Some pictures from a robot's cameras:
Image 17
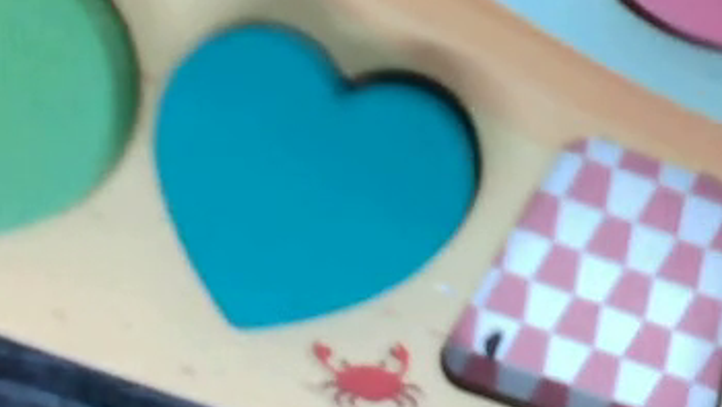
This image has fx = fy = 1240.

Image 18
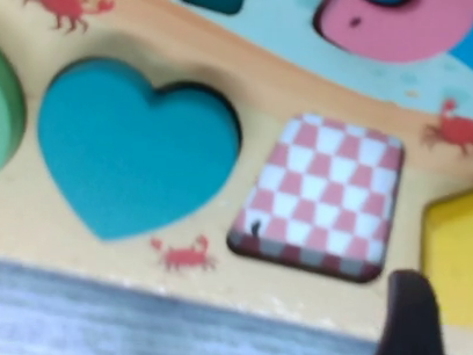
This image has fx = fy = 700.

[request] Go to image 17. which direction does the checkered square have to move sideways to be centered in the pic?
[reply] left
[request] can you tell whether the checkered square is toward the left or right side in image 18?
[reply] right
